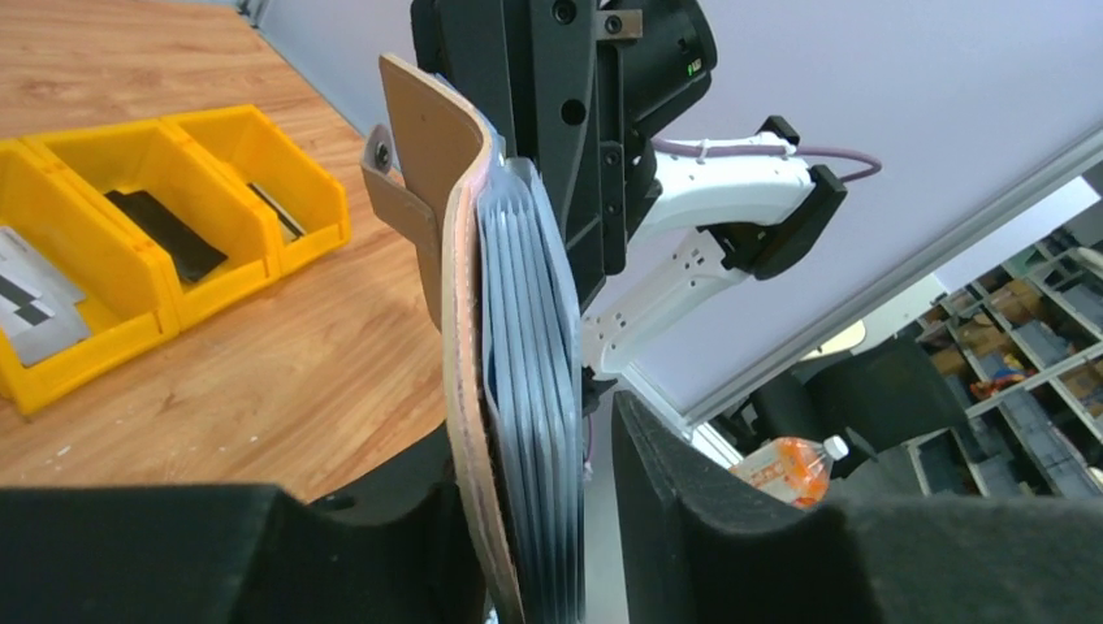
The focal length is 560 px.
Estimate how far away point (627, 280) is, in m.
0.933
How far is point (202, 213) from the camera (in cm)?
55.6
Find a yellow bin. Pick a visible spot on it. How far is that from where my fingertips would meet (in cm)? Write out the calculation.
Where the fingertips would meet: at (558, 387), depth ≈ 14.9 cm
Yellow bin: at (254, 155), depth ≈ 64.6 cm
Forward = object depth − fingertip depth = 64.6 − 14.9 = 49.7 cm
Right of the fingertips ≈ -35.5 cm
Down from the fingertips ≈ -20.7 cm
Total distance = √(forward² + right² + down²) = √(49.7² + (-35.5)² + (-20.7)²) = 64.5 cm
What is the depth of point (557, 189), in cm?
16.8
